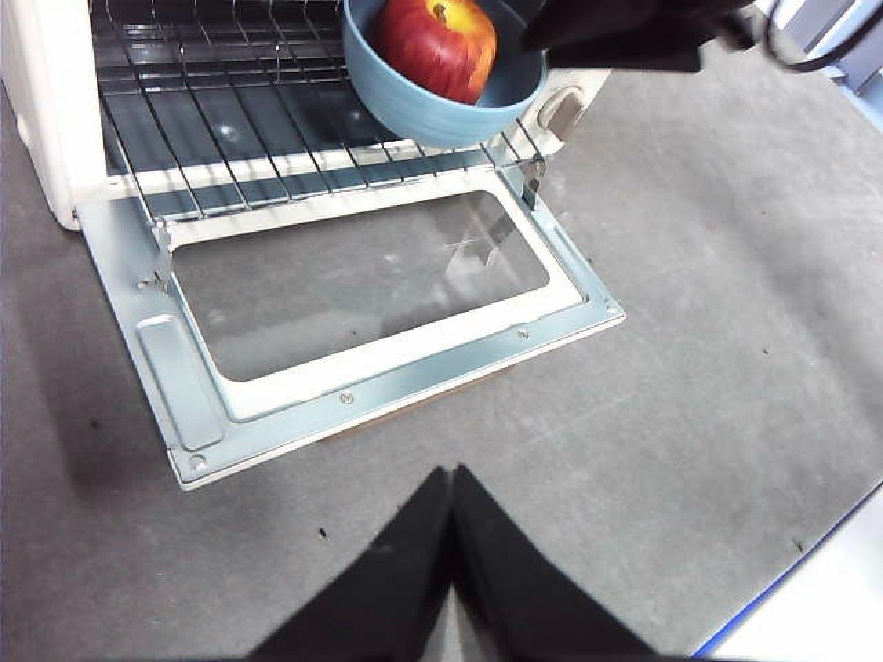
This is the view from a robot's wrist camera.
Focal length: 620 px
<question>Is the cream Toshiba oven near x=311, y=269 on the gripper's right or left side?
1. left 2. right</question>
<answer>1. left</answer>
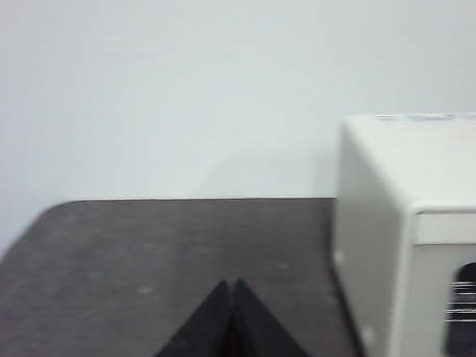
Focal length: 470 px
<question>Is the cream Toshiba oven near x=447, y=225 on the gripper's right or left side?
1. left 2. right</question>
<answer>2. right</answer>
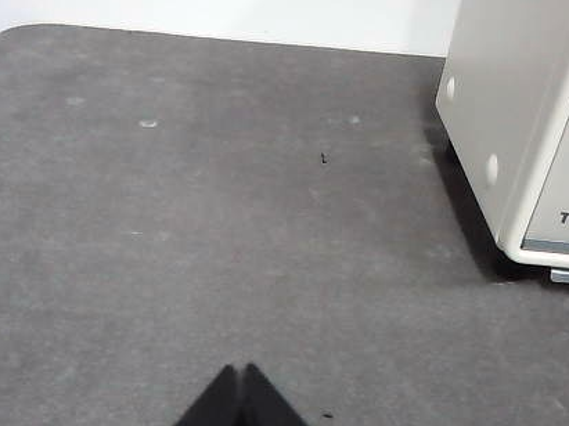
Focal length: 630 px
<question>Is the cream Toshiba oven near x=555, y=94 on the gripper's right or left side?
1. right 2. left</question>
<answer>1. right</answer>
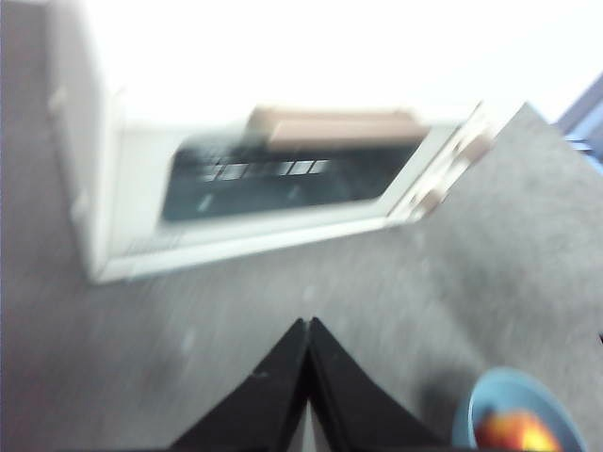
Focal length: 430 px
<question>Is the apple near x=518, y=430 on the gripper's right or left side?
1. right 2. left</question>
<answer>1. right</answer>
